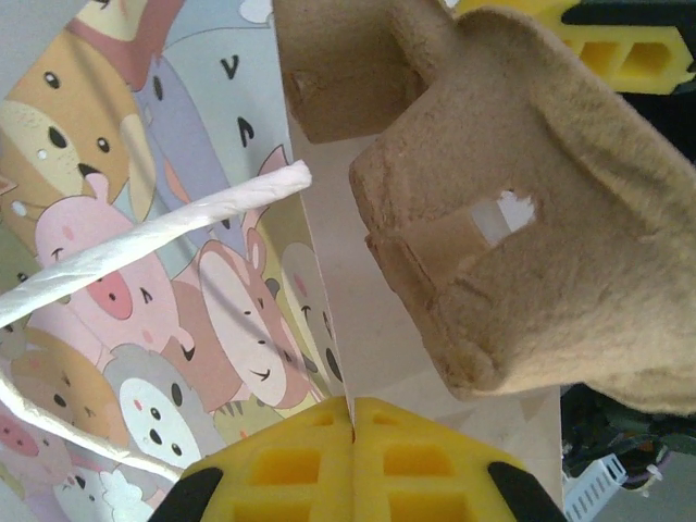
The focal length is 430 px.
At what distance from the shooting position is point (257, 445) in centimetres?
7.0

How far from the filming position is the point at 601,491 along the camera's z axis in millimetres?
457

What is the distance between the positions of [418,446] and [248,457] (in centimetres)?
2.7

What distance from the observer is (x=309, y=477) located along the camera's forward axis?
0.229 feet

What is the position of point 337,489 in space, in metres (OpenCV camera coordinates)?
(-0.001, 0.031, 0.058)

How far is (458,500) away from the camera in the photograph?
0.188 ft

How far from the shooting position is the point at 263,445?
0.07 m

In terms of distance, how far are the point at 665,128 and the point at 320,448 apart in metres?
0.15

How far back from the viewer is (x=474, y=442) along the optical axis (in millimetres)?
70

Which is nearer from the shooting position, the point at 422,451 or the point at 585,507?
the point at 422,451

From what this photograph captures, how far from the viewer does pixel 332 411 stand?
0.08 meters

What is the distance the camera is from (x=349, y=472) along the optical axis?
0.203ft

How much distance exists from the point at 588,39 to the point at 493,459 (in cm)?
10.3

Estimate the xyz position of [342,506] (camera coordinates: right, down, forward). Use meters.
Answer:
(-0.001, 0.031, 0.054)

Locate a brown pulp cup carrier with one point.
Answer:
(522, 218)

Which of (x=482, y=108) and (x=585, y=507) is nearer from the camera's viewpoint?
(x=482, y=108)

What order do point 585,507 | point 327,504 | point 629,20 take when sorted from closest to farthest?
1. point 327,504
2. point 629,20
3. point 585,507

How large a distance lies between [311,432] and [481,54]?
0.07 m
